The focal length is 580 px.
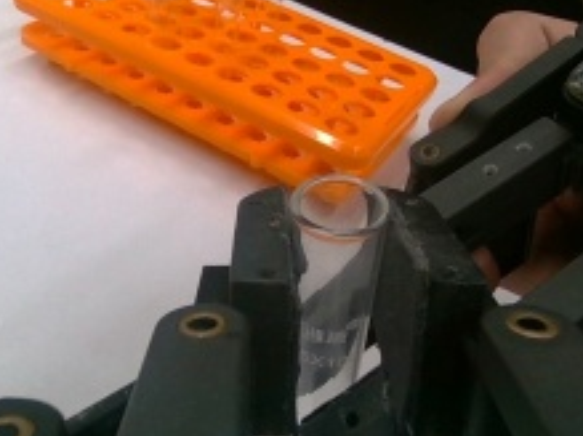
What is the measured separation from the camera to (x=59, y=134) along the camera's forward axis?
1.055 ft

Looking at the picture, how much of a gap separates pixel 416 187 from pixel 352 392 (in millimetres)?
69

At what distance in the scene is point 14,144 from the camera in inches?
12.11

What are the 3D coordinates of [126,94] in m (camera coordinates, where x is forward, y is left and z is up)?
(0.338, 0.097, 0.073)

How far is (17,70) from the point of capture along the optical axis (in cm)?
36.1

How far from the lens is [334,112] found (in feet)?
0.993

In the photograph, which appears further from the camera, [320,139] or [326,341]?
[320,139]

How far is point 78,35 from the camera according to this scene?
0.332 meters

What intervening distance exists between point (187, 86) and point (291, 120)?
0.064 metres

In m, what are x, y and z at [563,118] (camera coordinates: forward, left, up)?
(0.148, -0.068, 0.025)

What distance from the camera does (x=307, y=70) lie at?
1.123ft

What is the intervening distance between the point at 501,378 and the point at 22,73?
369mm

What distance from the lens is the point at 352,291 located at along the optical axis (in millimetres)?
100

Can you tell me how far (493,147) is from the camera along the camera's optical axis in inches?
6.02

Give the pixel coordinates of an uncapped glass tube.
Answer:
(334, 296)

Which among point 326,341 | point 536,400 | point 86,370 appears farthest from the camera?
point 86,370

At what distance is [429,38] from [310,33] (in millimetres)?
718

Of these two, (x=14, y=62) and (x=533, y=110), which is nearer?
(x=533, y=110)
